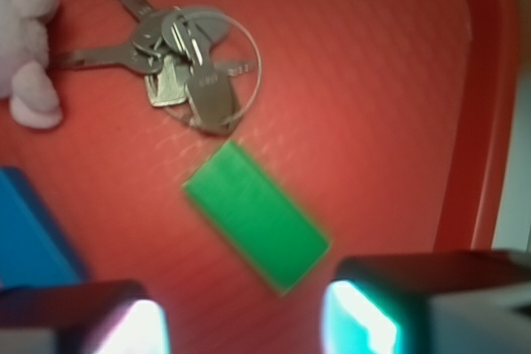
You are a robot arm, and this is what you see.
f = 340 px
Need to know how long the green block is before moving on.
0.063 m

Judging by the image, how wide do you think the green block is?
0.031 m

What's the depth to the green block?
0.140 m

